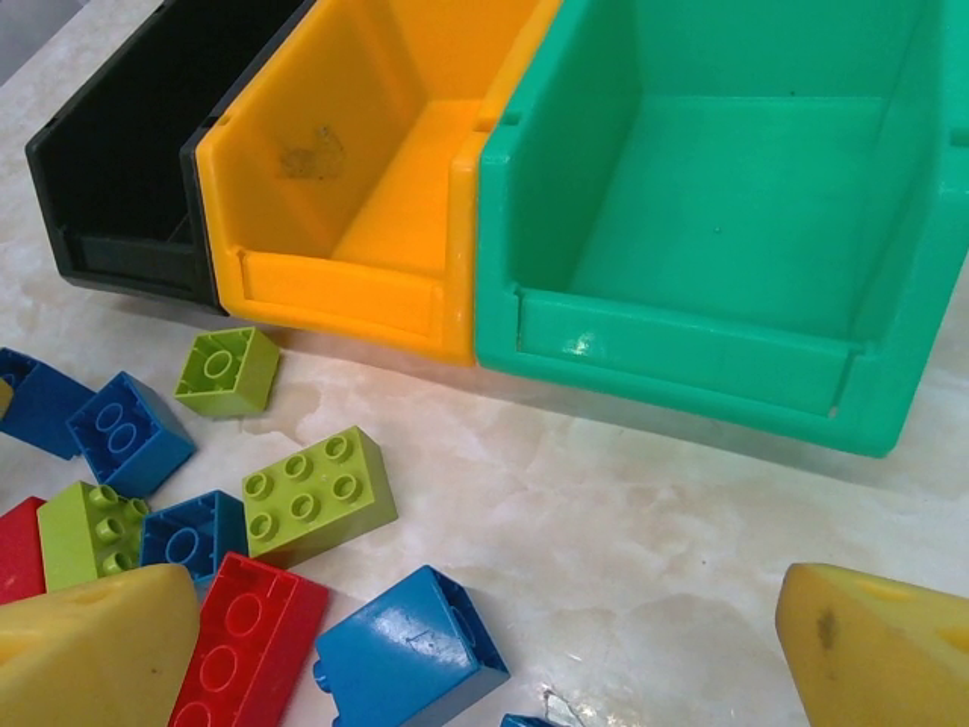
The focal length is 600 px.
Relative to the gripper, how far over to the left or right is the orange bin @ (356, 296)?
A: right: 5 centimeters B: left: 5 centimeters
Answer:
B: left: 5 centimeters
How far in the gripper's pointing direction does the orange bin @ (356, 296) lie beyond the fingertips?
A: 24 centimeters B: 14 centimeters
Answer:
B: 14 centimeters
